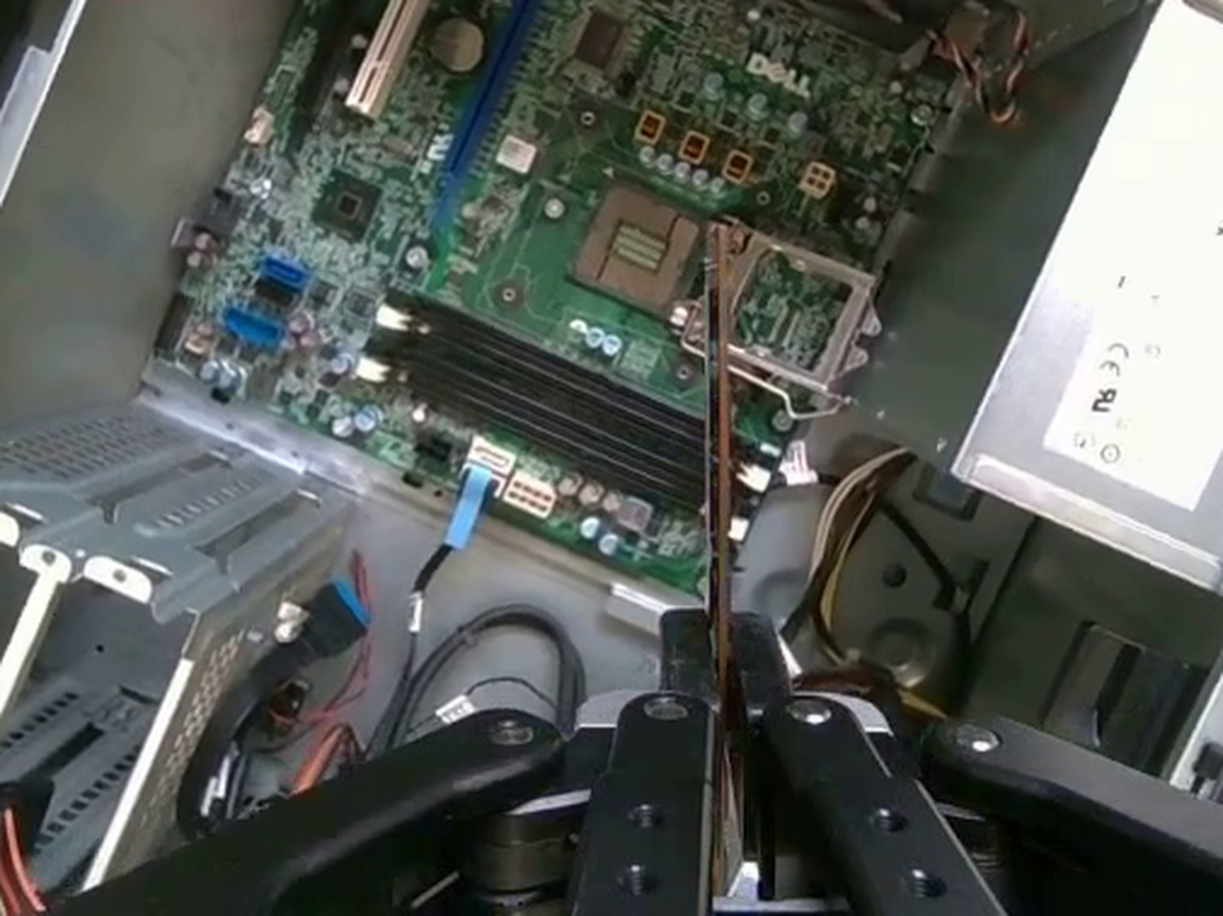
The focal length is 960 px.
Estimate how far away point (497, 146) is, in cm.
37.1
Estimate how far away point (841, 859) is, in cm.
8.3
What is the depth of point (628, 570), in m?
0.390
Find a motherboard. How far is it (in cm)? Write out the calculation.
Pixel: (444, 255)
Opposite edges: (278, 53), (869, 334)
Size in the image = √((869 - 278)² + (334 - 53)²) = 654 px
Physical size ≈ 24.9 cm
Depth = focal length × physical size / size in the image = 960 × 24.9 / 654 = 36.6 cm
